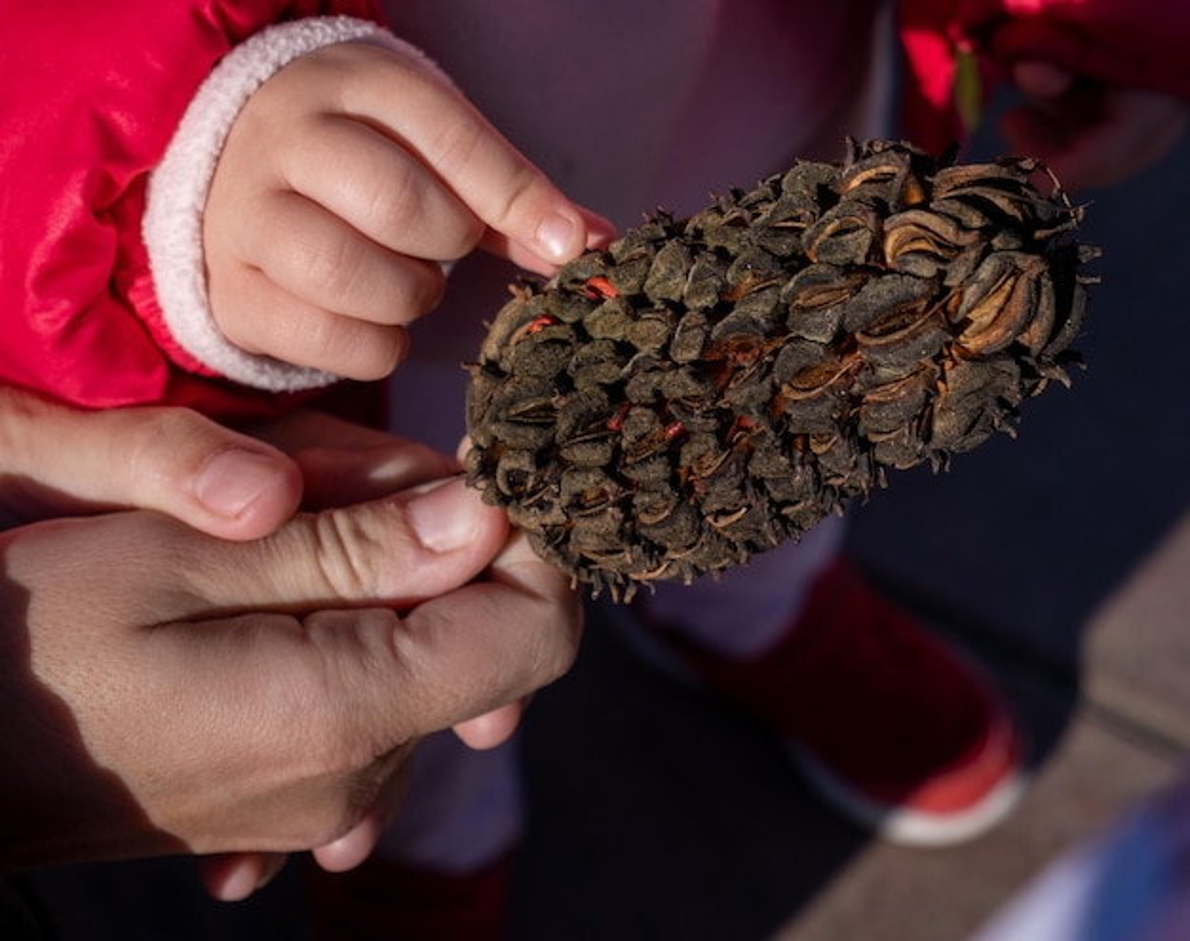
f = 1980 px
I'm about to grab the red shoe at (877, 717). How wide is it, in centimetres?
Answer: Around 6.8 cm.
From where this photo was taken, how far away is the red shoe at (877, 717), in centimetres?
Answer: Around 70.9 cm.
